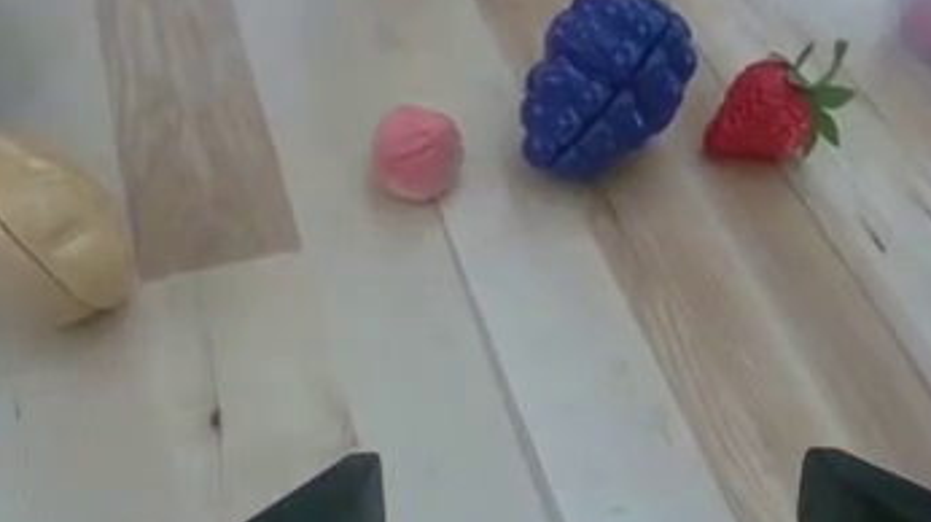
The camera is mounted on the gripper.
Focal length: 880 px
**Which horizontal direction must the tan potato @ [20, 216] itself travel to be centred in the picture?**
right

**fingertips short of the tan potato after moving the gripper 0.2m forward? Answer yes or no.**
no

